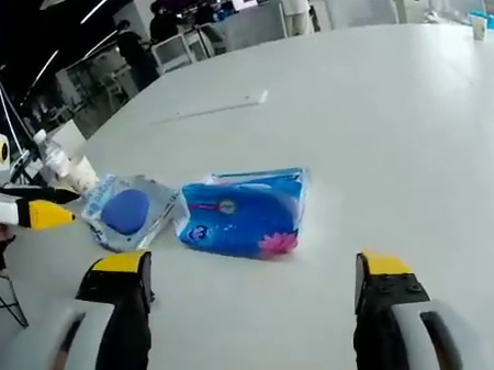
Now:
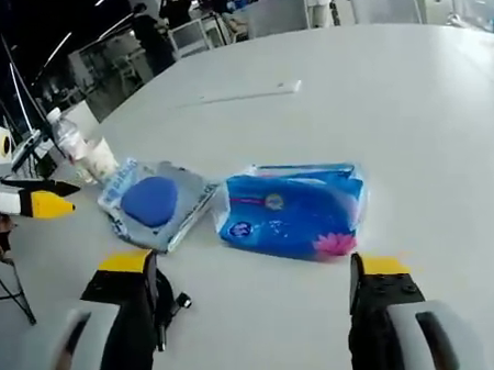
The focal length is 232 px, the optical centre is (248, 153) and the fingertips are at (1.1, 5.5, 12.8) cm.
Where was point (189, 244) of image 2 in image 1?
[156, 247]
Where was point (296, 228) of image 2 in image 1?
[246, 230]
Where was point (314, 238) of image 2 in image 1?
[260, 238]
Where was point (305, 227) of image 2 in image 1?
[254, 229]
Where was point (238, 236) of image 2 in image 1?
[196, 239]
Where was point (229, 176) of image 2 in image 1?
[186, 184]
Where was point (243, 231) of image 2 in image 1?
[200, 234]
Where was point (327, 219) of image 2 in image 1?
[273, 220]
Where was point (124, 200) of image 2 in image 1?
[104, 212]
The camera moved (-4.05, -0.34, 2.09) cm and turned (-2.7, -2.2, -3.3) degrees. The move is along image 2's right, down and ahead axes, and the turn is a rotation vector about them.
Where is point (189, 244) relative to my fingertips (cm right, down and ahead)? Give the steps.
Match in image 1: (156, 247)
Lens distortion: too large to triangulate
Depth by eye ≈ 22.8 cm
Right of the camera ≈ -6.3 cm
Down from the camera ≈ 9.7 cm
Offset = (right, down, depth) - fingertips = (-6.3, 9.7, 22.8) - (1.1, 5.5, 12.8) = (-7.4, 4.2, 10.0) cm
Would closing now pinch that exact spot? no
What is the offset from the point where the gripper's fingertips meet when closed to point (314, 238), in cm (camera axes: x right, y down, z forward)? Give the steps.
Match in image 1: (260, 238)
Lens distortion: too large to triangulate
Depth by eye ≈ 18.0 cm
Right of the camera ≈ 5.5 cm
Down from the camera ≈ 7.2 cm
Offset = (right, down, depth) - fingertips = (5.5, 7.2, 18.0) - (1.1, 5.5, 12.8) = (4.4, 1.7, 5.2) cm
Would closing now pinch that exact spot? no
